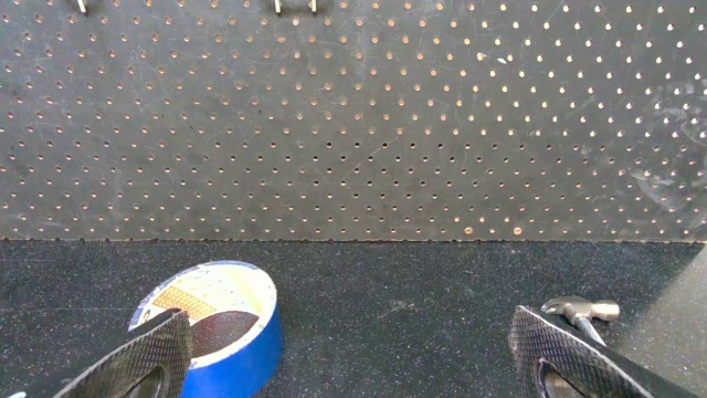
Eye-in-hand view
If a perception system reported the hammer at [578, 309]'s side relative to the gripper in the camera view with left and right swapped by a bug, which side would it report, left or right? -> left
If the gripper must move toward the hammer at [578, 309], should it shift right or left in this view? -> right
Compared with panning left, does panning the camera right carry less or more chance of the tape roll at [224, 292] blocking the middle of the view? -> less
